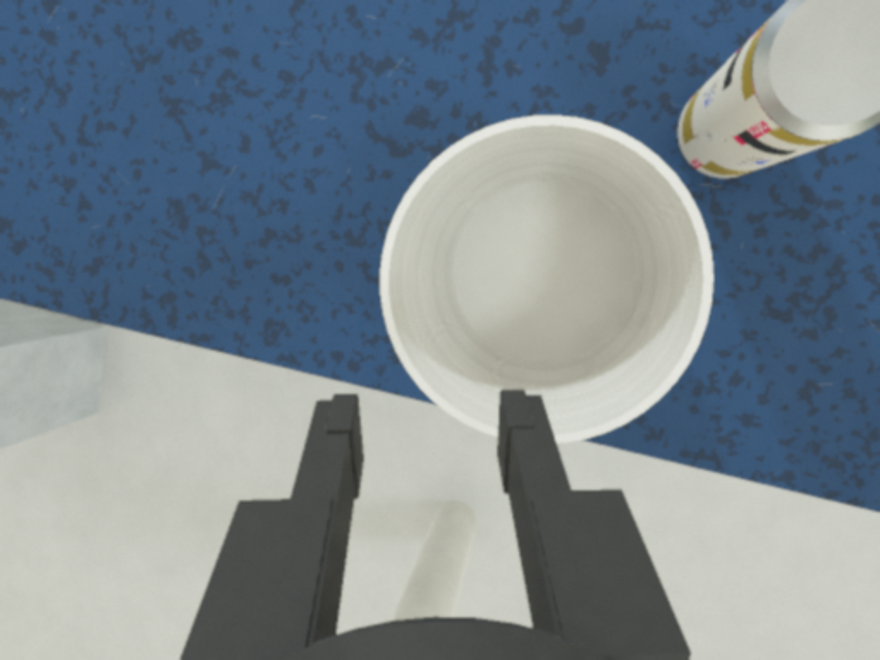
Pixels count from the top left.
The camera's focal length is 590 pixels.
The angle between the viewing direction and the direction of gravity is 13 deg.
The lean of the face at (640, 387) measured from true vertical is 3 deg.
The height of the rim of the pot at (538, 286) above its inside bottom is 112 mm.
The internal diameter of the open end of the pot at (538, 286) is 131 mm.
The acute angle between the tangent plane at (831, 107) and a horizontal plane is 0 deg.
